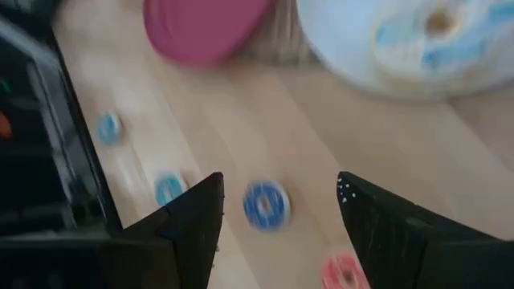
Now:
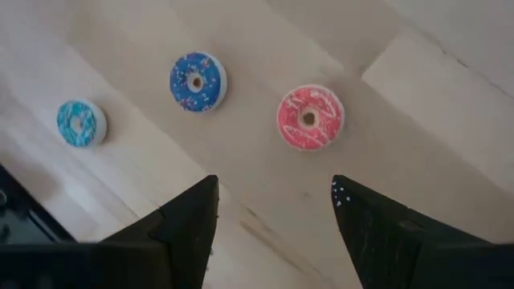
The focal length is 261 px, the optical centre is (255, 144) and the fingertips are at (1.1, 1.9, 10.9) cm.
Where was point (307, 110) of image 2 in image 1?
[349, 269]
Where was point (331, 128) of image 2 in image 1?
out of view
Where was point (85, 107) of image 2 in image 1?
[177, 182]
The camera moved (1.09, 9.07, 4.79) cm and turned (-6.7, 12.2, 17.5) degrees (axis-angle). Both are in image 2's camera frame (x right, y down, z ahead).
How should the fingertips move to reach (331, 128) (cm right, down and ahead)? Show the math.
In image 1: out of view, so can't triangulate
Depth ~ 18.3 cm
Right of the camera = (x - centre x) * depth / focal length = (331 - 255) * 18.3 / 261 = 5.3 cm
Down from the camera = (y - centre y) * depth / focal length = (128 - 144) * 18.3 / 261 = -1.1 cm
Offset = (right, down, depth) - fingertips = (5.3, -1.1, 18.3) - (1.1, 1.9, 10.9) = (4.2, -3.0, 7.4) cm
Between the fingers? no
